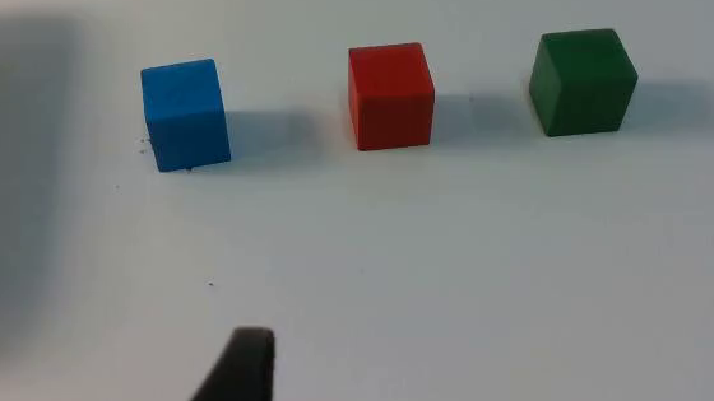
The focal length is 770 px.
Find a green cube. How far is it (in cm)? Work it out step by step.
Position in the image: (584, 77)
Endpoints: (578, 31), (587, 132)
Size in pixels = √((587 - 578)² + (132 - 31)²) = 101 px
True size ≈ 6.7 cm
Depth = focal length · true size / size in pixels = 770 · 6.7 / 101 = 51.1 cm
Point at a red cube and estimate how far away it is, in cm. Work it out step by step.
Position in the image: (389, 77)
Endpoints: (387, 46), (396, 146)
Size in pixels = √((396 - 387)² + (146 - 46)²) = 100 px
True size ≈ 6.7 cm
Depth = focal length · true size / size in pixels = 770 · 6.7 / 100 = 51.6 cm
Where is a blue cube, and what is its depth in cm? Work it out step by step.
Position in the image: (185, 119)
Endpoints: (176, 63), (193, 165)
Size in pixels = √((193 - 176)² + (165 - 63)²) = 103 px
True size ≈ 6.8 cm
Depth = focal length · true size / size in pixels = 770 · 6.8 / 103 = 50.8 cm
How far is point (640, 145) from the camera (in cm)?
52.2
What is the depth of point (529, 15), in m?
0.618
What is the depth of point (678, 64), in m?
0.573
